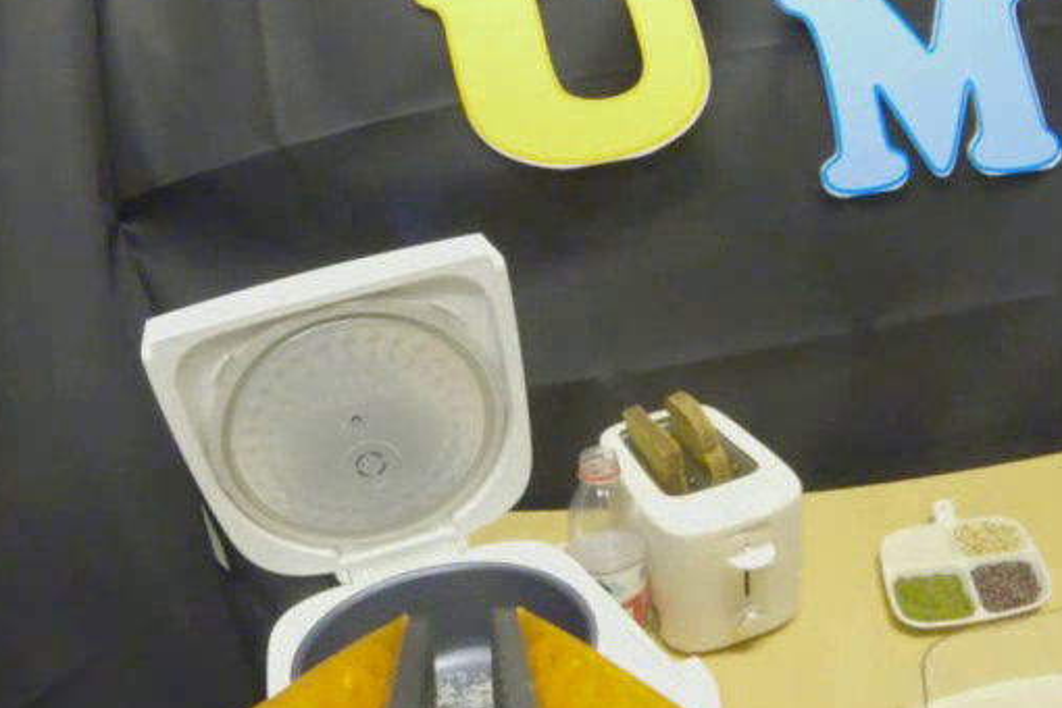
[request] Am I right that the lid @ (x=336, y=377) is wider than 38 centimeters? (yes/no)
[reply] no
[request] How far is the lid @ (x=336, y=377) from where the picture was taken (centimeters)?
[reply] 45.5 centimeters
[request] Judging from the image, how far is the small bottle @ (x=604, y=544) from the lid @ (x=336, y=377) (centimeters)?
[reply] 26.2 centimeters
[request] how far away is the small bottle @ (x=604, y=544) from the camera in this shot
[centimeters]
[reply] 50.1 centimeters
